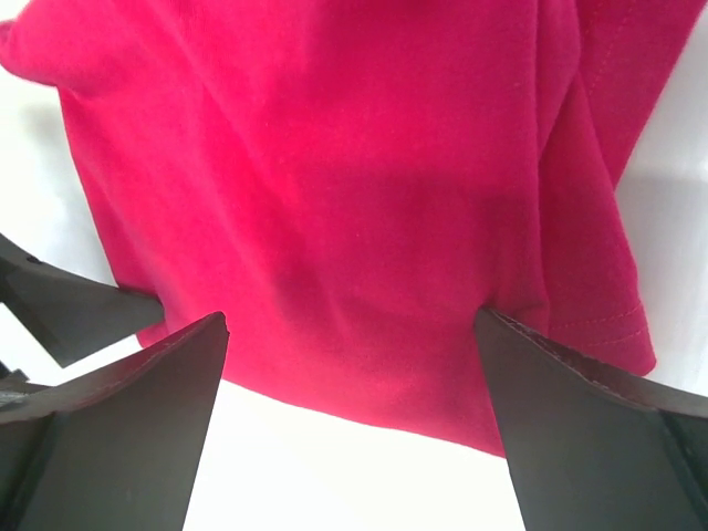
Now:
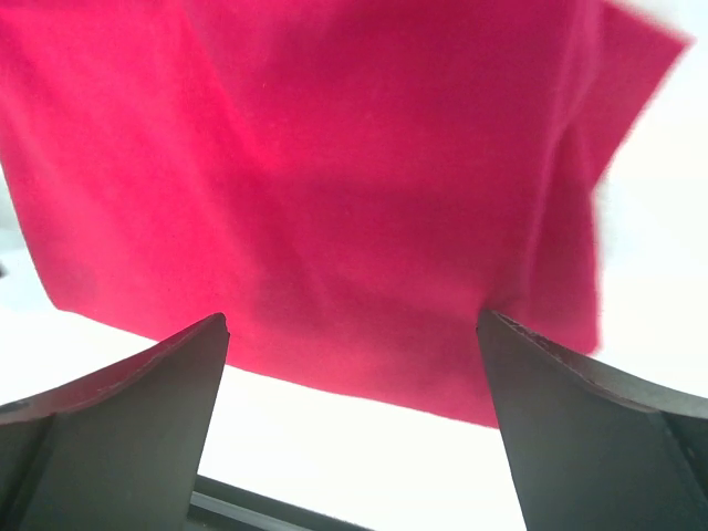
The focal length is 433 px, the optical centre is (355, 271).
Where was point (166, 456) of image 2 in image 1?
on the gripper
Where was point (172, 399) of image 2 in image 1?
on the gripper
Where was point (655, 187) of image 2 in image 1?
out of view
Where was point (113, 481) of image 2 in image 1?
on the gripper
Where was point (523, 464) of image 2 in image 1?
on the gripper
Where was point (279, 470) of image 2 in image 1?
out of view
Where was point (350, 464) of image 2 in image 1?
out of view
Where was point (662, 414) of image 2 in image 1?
on the gripper
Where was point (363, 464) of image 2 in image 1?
out of view
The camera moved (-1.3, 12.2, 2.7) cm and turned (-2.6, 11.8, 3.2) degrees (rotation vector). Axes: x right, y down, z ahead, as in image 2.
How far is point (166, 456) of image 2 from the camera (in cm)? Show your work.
Match in image 1: it moves with the camera, so can't triangulate
Estimated depth ≈ 10.2 cm
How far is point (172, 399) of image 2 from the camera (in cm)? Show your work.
Match in image 1: it moves with the camera, so can't triangulate
Estimated depth ≈ 10.5 cm
